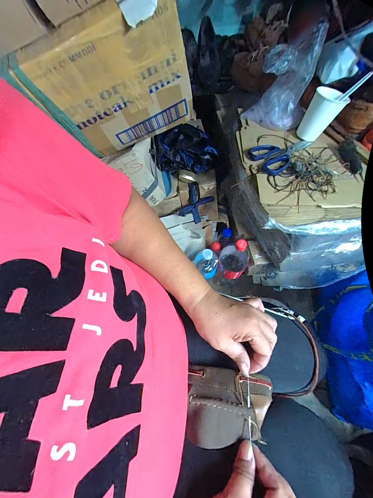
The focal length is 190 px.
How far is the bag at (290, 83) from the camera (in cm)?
44.4
